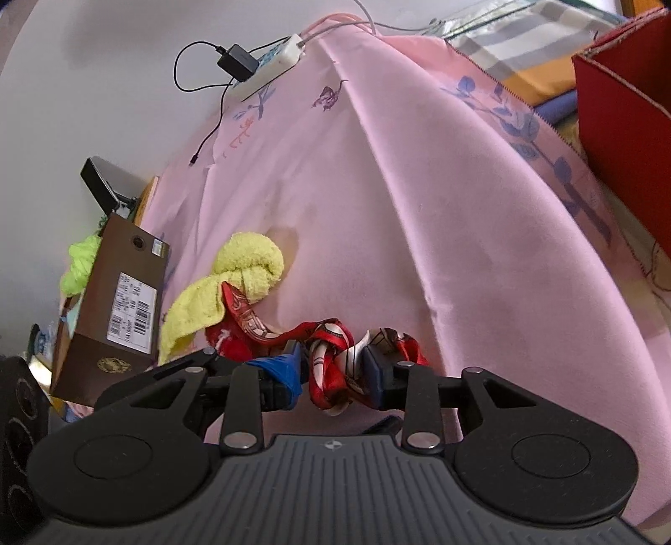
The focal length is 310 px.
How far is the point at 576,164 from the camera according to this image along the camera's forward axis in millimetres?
209

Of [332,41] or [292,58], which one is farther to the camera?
[292,58]

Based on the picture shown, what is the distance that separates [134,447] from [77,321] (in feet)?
1.040

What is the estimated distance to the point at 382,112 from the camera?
9.56 inches

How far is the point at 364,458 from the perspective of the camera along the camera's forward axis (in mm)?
52

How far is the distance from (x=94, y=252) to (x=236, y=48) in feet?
1.322

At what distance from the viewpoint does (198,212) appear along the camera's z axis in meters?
0.395

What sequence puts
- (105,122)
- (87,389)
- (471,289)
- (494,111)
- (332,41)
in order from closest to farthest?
(471,289) → (494,111) → (87,389) → (332,41) → (105,122)

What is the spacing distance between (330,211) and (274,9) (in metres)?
0.534

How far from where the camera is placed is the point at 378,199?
0.205 metres

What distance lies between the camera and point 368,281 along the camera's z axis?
0.604 feet

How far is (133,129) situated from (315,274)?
672mm

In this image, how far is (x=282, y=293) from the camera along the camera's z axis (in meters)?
0.225

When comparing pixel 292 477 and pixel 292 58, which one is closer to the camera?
pixel 292 477

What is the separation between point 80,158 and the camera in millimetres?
558

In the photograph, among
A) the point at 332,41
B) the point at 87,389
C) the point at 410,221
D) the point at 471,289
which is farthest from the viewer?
the point at 332,41

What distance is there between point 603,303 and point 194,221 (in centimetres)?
42.7

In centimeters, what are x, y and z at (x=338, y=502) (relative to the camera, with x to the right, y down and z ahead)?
(0.0, 3.7, 4.1)

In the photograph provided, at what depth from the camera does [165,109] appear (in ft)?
1.825

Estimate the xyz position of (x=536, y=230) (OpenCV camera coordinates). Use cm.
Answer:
(10.3, -2.2, 13.5)

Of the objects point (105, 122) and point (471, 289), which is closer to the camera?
point (471, 289)

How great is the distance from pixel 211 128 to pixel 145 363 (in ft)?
1.545

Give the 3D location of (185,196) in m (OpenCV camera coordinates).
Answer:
(-0.252, -0.128, 0.473)
